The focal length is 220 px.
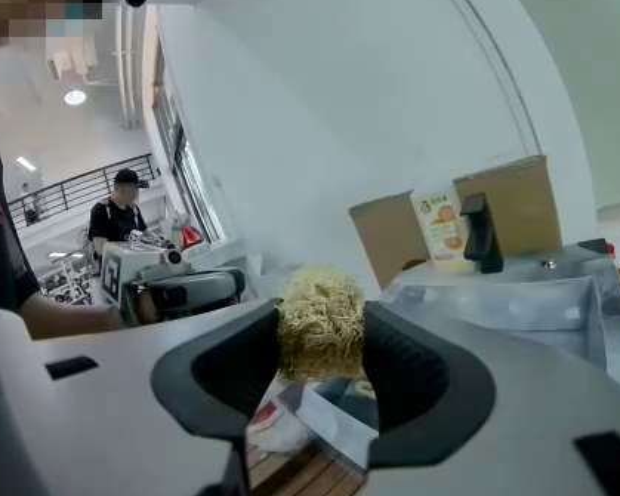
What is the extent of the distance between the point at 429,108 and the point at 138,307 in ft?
2.242

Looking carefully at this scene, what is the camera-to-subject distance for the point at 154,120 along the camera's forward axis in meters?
4.823

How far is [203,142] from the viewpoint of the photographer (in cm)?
173.3

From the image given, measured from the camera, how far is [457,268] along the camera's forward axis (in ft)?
1.506

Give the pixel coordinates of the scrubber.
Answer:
[320, 323]

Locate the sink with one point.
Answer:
(539, 305)

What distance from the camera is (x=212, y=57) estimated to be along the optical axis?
3.533ft

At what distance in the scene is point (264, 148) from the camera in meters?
1.060

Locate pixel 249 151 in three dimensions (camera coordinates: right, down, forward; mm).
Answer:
(-361, -543, 1187)

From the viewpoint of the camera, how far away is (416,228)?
0.607 m

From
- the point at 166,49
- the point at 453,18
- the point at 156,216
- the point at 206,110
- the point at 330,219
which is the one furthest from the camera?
the point at 156,216

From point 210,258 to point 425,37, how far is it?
129.2 cm

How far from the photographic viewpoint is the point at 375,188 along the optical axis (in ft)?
2.252

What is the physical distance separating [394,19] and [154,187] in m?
7.042

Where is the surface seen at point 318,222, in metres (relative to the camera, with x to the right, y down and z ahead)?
(0.039, -0.112, 0.997)

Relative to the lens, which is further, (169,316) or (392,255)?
(392,255)

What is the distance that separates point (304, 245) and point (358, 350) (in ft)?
3.519

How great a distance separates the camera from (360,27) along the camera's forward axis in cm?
43.4

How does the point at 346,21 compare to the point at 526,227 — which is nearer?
the point at 526,227
